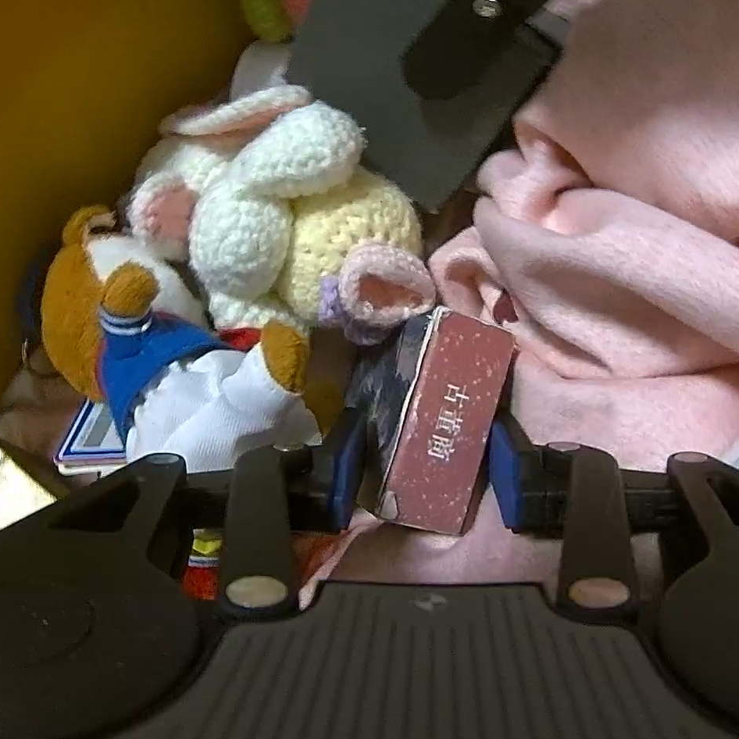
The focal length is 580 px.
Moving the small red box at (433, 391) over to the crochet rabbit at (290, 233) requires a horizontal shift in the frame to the left.
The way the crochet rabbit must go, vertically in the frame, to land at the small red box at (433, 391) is down.
